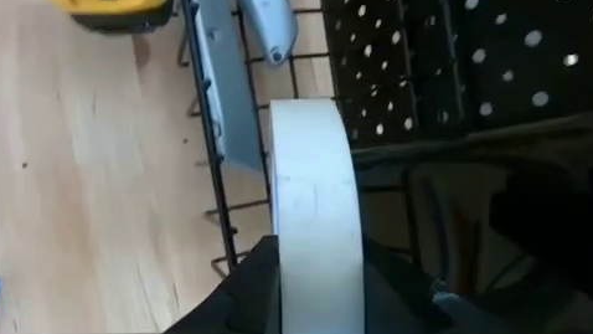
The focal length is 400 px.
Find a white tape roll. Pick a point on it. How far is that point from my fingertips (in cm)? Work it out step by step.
Where the fingertips would meet: at (311, 249), depth ≈ 10.9 cm
White tape roll: at (315, 196), depth ≈ 9.5 cm
Ahead = object depth − fingertip depth = 9.5 − 10.9 = -1.4 cm
Right of the fingertips ≈ 0.0 cm
Down from the fingertips ≈ -1.5 cm
Straight-line distance = √(ahead² + right² + down²) = √((-1.4)² + 0.0² + (-1.5)²) = 2.1 cm
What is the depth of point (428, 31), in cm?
21.1
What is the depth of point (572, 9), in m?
0.151
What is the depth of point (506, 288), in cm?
10.3
